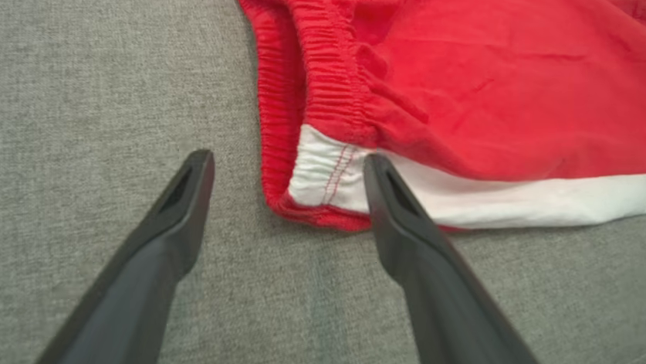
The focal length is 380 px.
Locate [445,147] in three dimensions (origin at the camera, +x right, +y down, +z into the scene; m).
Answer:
(0.042, -0.012, 0.137)

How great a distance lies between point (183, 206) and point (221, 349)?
2.15 inches

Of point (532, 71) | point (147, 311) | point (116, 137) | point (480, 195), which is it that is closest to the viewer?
point (147, 311)

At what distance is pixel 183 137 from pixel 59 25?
2.86 inches

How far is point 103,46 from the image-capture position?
5.33 inches

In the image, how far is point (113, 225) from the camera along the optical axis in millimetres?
113

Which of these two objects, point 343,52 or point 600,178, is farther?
point 600,178

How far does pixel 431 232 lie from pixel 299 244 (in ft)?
0.196

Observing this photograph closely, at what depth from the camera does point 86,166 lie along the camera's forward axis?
4.58 inches

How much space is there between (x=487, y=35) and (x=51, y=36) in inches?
8.19

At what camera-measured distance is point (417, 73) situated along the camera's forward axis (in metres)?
0.175

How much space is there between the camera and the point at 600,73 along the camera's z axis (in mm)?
223

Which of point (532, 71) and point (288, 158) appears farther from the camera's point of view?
point (532, 71)

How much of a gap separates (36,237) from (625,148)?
0.252m

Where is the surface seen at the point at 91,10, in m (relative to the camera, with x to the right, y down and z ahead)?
(-0.098, -0.072, 0.141)

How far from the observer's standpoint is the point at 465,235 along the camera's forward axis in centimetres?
15.6

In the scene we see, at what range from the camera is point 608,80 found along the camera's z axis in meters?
0.223

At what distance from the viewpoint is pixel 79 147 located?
0.386 ft

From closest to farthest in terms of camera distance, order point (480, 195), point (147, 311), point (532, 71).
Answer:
point (147, 311), point (480, 195), point (532, 71)

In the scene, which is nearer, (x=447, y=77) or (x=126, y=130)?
(x=126, y=130)

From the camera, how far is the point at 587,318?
166 mm

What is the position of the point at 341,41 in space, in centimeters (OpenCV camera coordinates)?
(0.6, -4.8, 12.7)
